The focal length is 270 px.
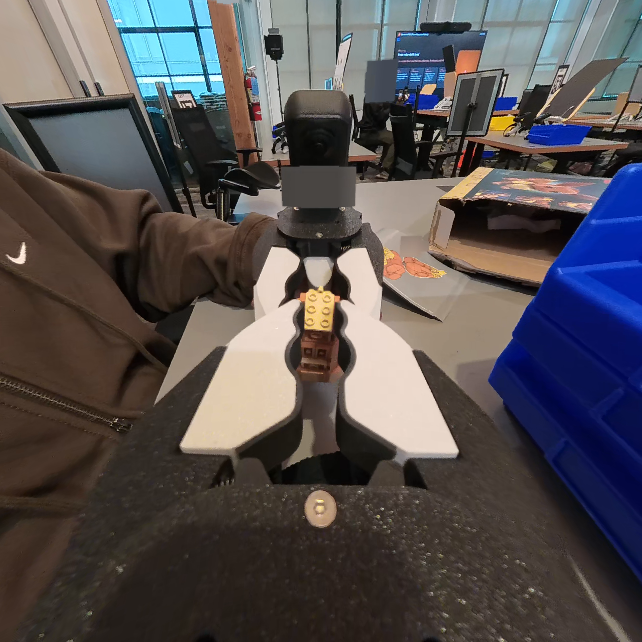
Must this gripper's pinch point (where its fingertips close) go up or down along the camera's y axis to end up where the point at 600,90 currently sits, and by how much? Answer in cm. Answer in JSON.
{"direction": "up", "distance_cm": 395.9}

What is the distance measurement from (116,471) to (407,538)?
0.199 ft

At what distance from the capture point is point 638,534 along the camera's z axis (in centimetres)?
12.9

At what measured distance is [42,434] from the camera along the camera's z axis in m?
0.179

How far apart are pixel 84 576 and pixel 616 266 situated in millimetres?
247

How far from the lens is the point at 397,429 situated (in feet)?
0.226

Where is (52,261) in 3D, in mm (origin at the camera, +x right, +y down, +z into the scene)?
(-245, -54, 246)

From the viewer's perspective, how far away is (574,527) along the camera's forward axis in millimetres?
166

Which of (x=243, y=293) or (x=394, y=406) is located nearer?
(x=394, y=406)

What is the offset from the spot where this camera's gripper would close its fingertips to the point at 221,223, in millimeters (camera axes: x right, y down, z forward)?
(-130, -119, 209)

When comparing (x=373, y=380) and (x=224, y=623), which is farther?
(x=373, y=380)

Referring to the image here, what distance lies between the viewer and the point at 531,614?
3.9 centimetres

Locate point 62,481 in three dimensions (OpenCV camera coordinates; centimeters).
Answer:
(-17.2, 10.7, 17.9)

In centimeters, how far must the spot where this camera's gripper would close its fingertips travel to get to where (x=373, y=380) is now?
6.9

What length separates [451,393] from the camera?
0.080 meters

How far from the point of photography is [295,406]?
0.242 ft

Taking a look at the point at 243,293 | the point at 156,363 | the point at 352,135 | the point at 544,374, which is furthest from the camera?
the point at 352,135

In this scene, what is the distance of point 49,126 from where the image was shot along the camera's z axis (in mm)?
595

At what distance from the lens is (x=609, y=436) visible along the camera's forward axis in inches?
5.48

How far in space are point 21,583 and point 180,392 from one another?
0.663ft

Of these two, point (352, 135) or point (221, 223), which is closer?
point (221, 223)

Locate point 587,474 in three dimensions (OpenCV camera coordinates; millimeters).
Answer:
(148, 85, 149)

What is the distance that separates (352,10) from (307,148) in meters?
7.293

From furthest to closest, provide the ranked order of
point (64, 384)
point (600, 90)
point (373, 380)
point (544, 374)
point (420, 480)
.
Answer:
point (600, 90) > point (64, 384) > point (544, 374) > point (373, 380) > point (420, 480)

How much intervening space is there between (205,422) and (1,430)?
0.193 metres

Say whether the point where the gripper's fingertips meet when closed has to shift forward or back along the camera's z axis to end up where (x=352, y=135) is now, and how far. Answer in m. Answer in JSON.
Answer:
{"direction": "forward", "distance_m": 3.428}

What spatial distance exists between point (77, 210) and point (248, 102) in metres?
2.891
